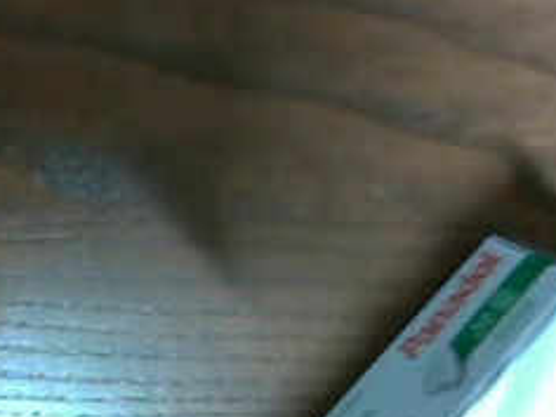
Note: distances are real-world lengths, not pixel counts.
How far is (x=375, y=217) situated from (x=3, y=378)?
0.222 feet

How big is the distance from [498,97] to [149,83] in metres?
0.06

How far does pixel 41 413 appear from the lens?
0.12 metres

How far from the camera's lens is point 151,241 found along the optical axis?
0.12 meters

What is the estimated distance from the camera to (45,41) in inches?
4.35

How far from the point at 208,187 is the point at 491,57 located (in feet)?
0.17

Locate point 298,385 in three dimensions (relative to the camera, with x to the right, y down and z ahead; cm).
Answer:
(0.3, 3.1, 13.6)

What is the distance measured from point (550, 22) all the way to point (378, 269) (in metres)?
0.05

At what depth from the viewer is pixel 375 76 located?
0.424 ft

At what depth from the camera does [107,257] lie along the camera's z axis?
0.394 feet

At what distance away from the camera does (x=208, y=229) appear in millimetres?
125

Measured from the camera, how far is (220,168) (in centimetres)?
12.3

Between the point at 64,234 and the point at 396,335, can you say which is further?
the point at 396,335

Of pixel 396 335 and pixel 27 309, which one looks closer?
pixel 27 309

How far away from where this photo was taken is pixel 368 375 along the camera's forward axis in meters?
0.14

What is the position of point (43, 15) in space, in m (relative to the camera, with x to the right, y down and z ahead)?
(-0.034, -0.028, 0.110)

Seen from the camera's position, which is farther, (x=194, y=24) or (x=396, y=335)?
(x=396, y=335)

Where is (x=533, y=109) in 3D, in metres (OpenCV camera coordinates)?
(0.041, -0.016, 0.140)

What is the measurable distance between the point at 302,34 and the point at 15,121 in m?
0.05

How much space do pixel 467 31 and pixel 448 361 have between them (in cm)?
5.3

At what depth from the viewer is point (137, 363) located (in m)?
0.12
